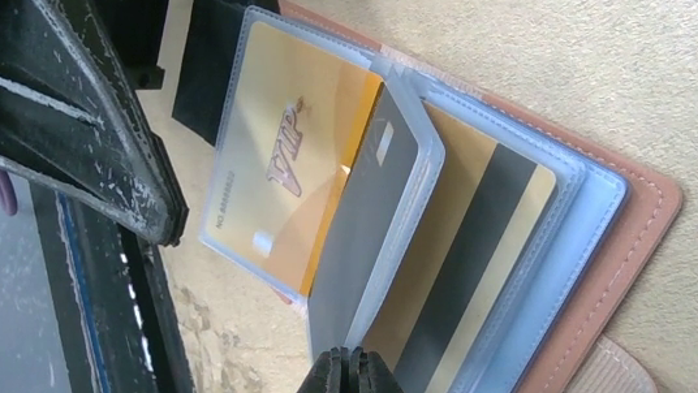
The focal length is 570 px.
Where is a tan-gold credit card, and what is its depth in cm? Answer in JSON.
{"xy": [301, 104], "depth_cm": 19.6}
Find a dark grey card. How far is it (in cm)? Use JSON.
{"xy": [362, 221], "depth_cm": 16.9}
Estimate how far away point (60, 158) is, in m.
0.16
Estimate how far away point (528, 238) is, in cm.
14.5
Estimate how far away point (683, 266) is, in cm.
13.0
